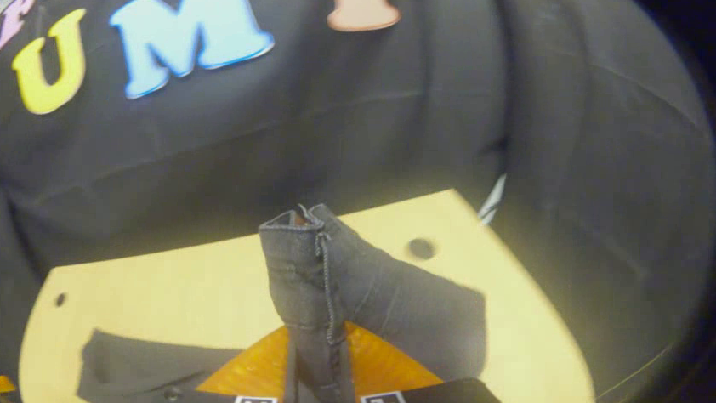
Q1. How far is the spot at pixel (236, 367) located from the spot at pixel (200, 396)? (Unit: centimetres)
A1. 2.6

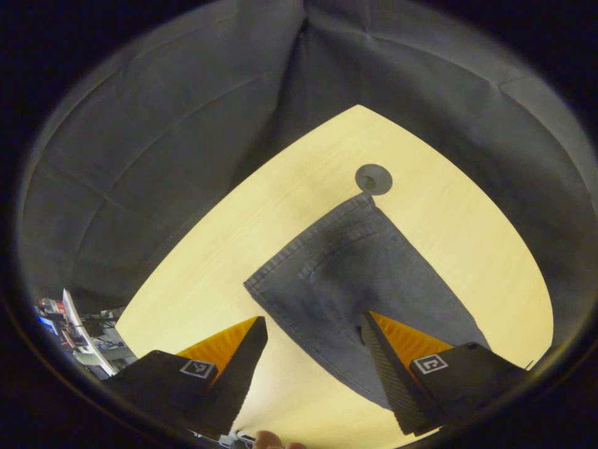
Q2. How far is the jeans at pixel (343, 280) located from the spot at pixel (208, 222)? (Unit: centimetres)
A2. 23.2

